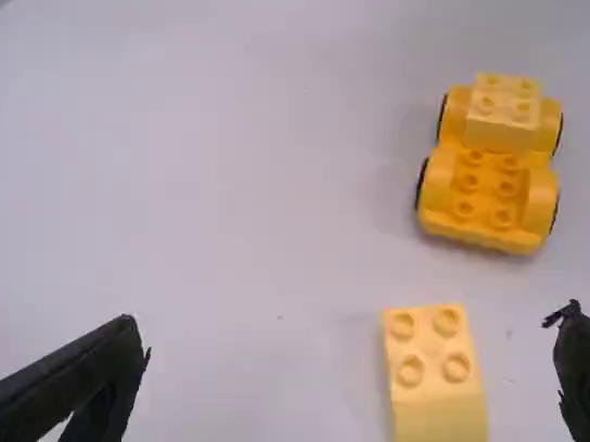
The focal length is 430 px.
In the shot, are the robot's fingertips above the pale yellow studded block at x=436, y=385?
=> Yes.
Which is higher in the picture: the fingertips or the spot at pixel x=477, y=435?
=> The fingertips.
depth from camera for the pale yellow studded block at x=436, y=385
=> Approx. 13.9 cm.
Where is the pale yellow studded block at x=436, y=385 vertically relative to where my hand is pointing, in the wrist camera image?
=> 4.8 cm down.
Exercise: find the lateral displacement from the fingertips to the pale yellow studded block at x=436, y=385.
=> 2.9 cm right.
